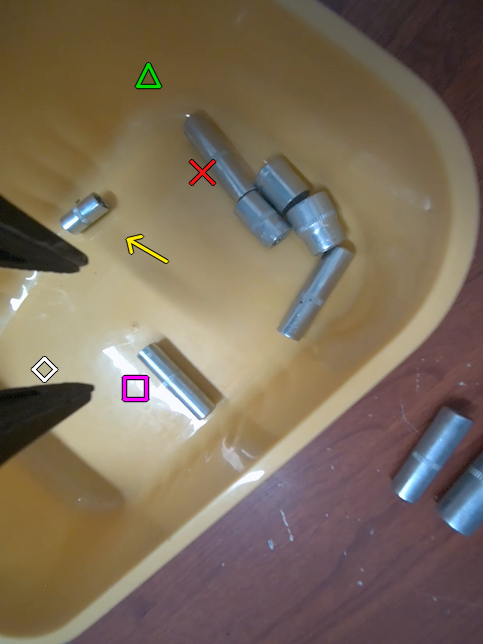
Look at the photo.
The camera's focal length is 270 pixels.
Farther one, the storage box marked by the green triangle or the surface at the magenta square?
Comparing the storage box marked by the green triangle with the surface at the magenta square, the object at greater depth is the surface at the magenta square.
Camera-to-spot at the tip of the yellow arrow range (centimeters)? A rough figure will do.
Measured from the camera, the spot at the tip of the yellow arrow is 15 cm away.
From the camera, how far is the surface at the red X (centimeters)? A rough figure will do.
Looking through the camera, the surface at the red X is about 15 cm away.
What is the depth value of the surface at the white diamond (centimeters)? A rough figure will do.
Along the camera's viewing axis, the surface at the white diamond is 17 cm out.
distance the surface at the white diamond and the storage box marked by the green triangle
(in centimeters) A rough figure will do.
The actual distance between the surface at the white diamond and the storage box marked by the green triangle is close to 17 cm.
